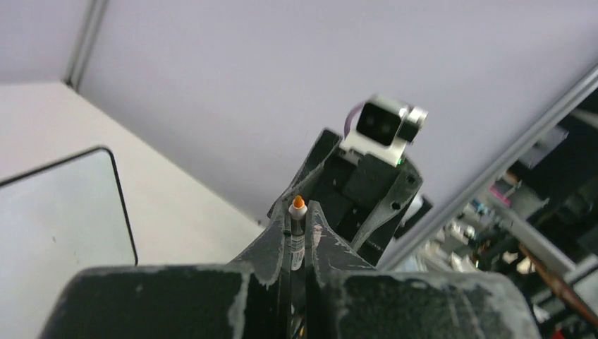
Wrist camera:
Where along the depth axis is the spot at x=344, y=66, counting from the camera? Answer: 28.1 inches
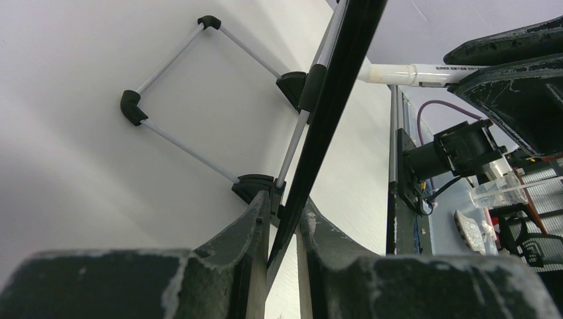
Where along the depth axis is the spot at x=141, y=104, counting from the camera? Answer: 8.4 inches
